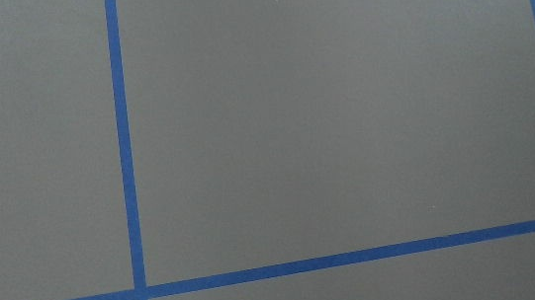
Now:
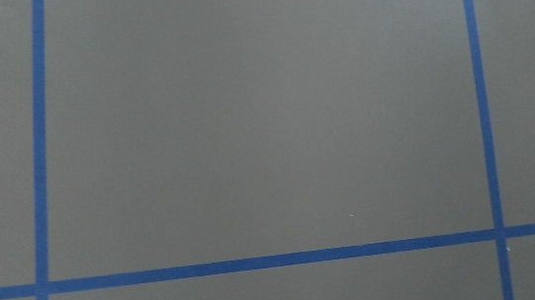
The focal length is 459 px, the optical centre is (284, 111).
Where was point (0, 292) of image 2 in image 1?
[102, 299]
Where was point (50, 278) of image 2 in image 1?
[148, 283]
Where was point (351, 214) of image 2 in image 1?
[433, 205]
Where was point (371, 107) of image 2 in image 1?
[443, 97]
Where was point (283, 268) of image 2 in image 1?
[370, 263]
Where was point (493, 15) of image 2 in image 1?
out of view
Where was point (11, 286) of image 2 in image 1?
[111, 293]
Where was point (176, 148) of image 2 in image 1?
[256, 151]
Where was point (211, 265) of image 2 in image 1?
[299, 263]
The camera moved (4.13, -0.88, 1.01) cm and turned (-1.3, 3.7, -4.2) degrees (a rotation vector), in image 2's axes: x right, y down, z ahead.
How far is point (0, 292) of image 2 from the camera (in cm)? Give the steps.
Same point in image 1: (102, 299)
Lens distortion: small
With the camera's turn undone = (102, 299) rotated by (1.3, -3.7, 4.2) degrees = (55, 277)
Disparity in x = 55 − 0 = 55 px
Pixels from centre = 55 − 284 = -229 px
Depth = (focal length × move right − pixels from centre × move ahead) / disparity = (459 × 4.13 − (-229) × 1.01) / 55 = (1895.67 − (-231.29)) / 55 = 2126.96 / 55 = 38.7 cm
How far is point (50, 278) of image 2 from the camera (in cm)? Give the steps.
Same point in image 1: (148, 283)
Lens distortion: small
With the camera's turn undone = (148, 283) rotated by (1.3, -3.7, 4.2) degrees = (104, 263)
Disparity in x = 104 − 50 = 54 px
Pixels from centre = 104 − 284 = -180 px
Depth = (focal length × move right − pixels from centre × move ahead) / disparity = (459 × 4.13 − (-180) × 1.01) / 54 = (1895.67 − (-181.8)) / 54 = 2077.47 / 54 = 38.5 cm
